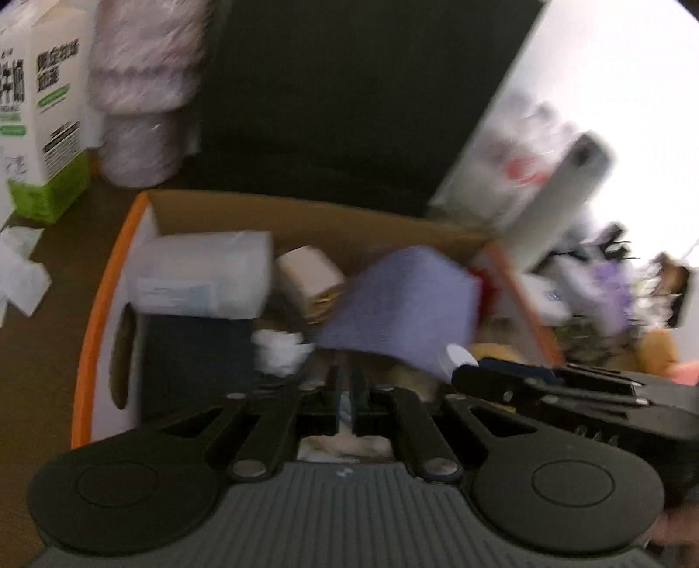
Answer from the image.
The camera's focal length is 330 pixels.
How far is the surface at column 196, row 444 from me, looking through this camera?
approx. 2.5 in
How far is the surface at column 361, row 263 from me, looking through this camera?
approx. 11.9 in
How far is the surface at column 571, row 95 from me, looking through this camera?
approx. 13.0 in
How far is the surface at column 146, row 500 from me, looking through this camera?
approx. 1.7 in
